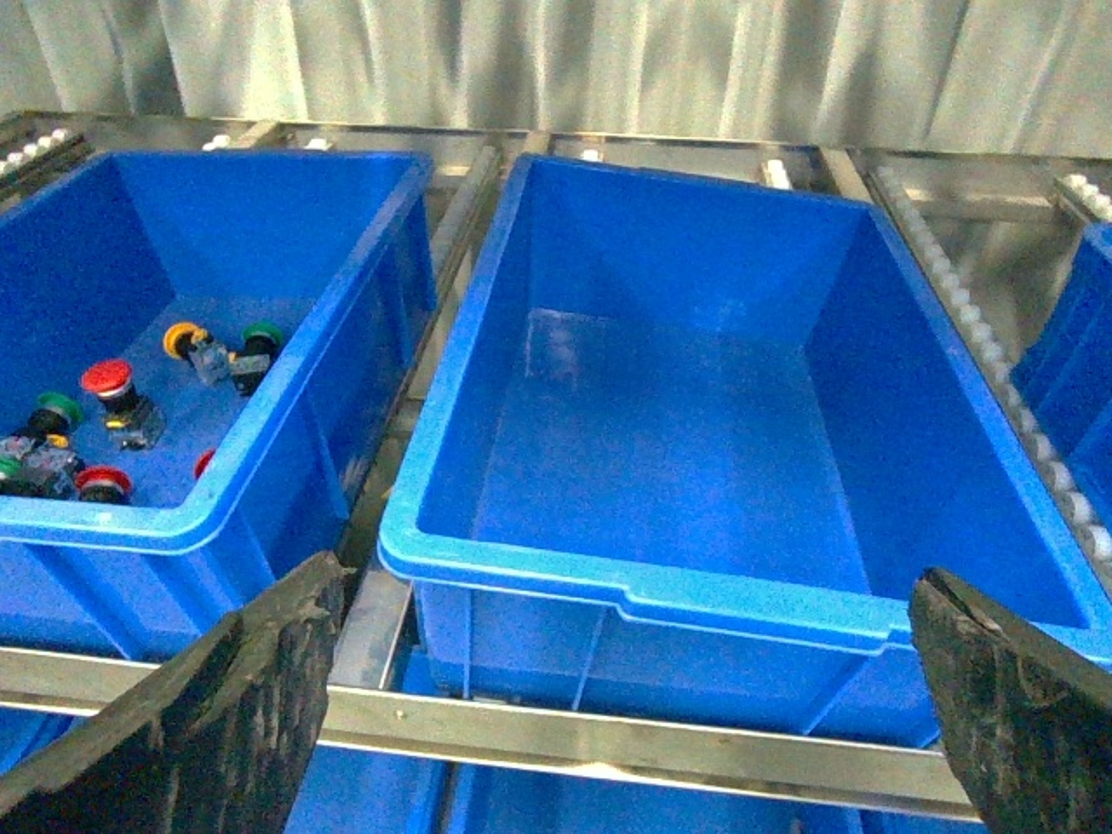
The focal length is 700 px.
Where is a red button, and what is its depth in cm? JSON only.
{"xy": [110, 374], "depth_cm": 57.6}
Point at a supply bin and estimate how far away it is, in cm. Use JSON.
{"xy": [713, 424], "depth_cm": 65.1}
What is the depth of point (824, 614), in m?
0.30
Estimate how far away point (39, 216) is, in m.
0.61
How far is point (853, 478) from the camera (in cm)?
57.8
